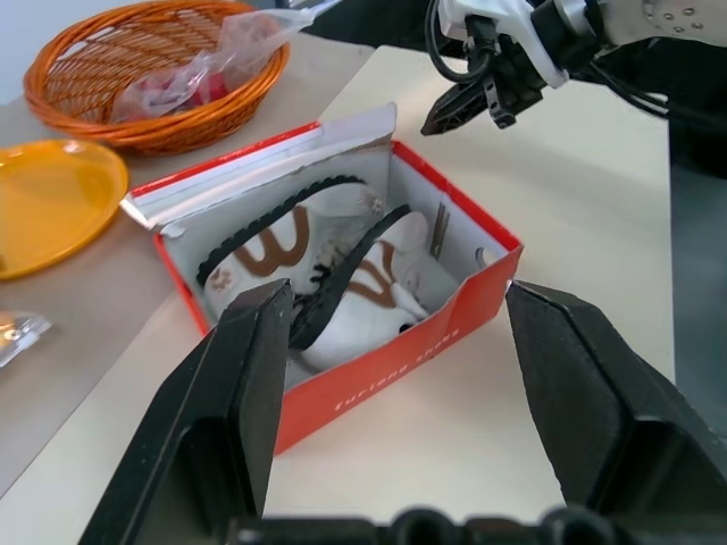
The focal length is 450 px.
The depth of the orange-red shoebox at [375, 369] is 25 cm.
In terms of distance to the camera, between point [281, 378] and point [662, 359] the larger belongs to point [662, 359].
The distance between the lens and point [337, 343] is 25 cm.
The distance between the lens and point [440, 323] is 26 cm.
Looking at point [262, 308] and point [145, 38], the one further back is point [145, 38].
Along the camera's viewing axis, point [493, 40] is 28 cm out.
